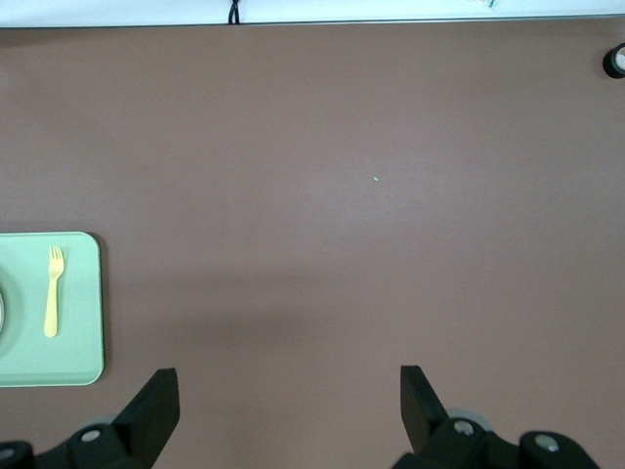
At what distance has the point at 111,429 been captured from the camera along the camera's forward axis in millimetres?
106

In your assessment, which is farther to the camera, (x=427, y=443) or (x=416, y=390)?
(x=416, y=390)

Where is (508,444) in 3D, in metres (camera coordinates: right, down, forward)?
(0.054, 0.058, 0.105)

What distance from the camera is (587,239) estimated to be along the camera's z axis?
63.6cm

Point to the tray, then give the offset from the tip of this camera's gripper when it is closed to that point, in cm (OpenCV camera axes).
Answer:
(80, 323), offset (-39.8, 9.3, 48.9)

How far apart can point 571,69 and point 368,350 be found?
584 mm

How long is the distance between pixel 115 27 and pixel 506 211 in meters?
0.74

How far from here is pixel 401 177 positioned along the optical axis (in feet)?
2.10

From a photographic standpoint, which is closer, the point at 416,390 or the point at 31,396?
the point at 416,390

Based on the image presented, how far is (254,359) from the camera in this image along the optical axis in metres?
0.65

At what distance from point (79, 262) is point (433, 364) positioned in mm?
636

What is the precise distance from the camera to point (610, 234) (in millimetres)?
635

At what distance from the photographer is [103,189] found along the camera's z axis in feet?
2.13

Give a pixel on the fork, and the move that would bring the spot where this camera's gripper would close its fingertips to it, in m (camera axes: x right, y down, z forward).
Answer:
(53, 291), offset (-0.443, 0.037, 0.485)

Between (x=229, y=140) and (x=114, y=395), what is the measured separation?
491mm

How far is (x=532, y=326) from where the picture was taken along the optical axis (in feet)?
2.11

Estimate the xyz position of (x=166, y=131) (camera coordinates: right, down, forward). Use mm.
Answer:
(-254, -179, 645)

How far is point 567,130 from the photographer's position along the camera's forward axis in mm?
631

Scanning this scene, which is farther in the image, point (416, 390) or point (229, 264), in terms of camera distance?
point (229, 264)
